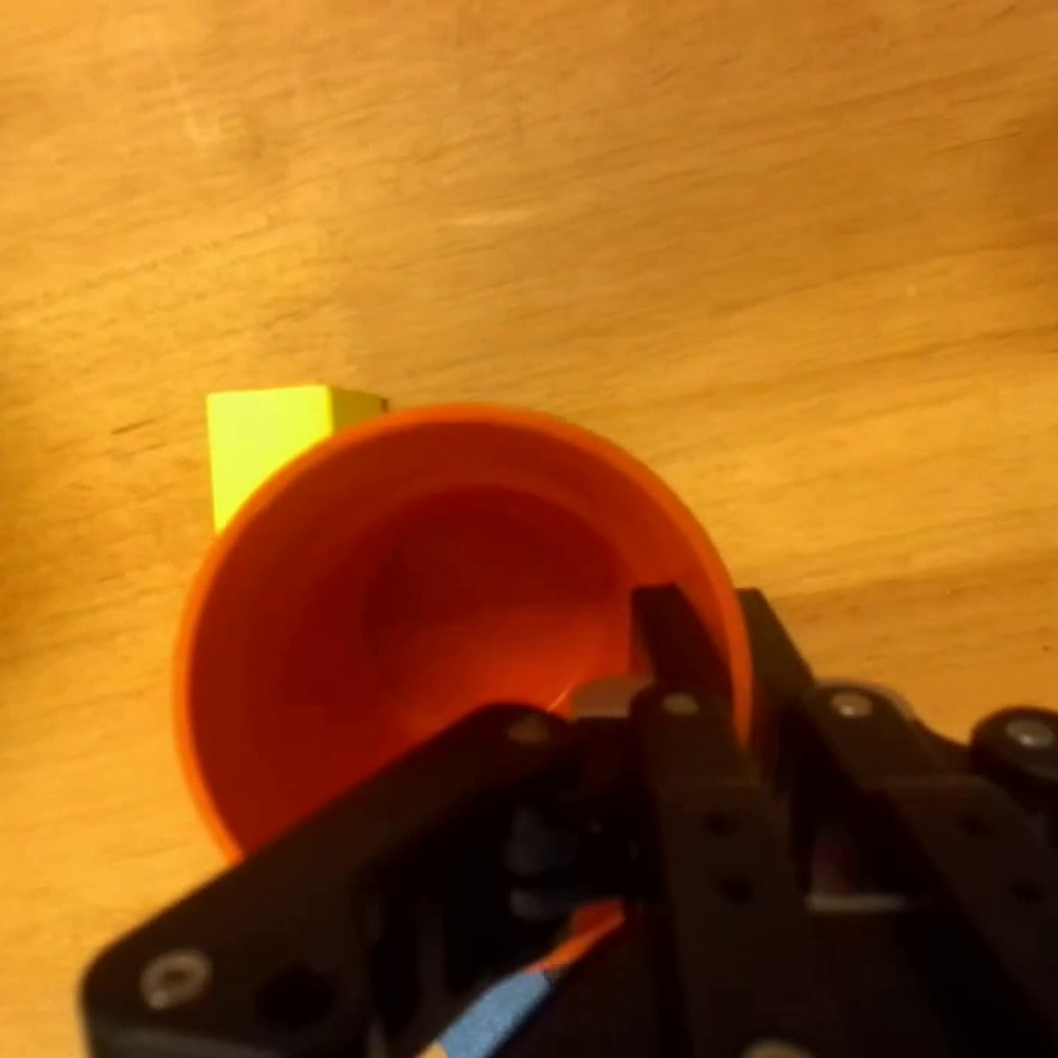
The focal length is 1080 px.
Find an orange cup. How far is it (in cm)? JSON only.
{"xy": [454, 587], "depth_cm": 21.4}
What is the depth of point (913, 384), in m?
0.241
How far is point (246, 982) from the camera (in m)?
0.084
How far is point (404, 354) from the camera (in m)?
0.256
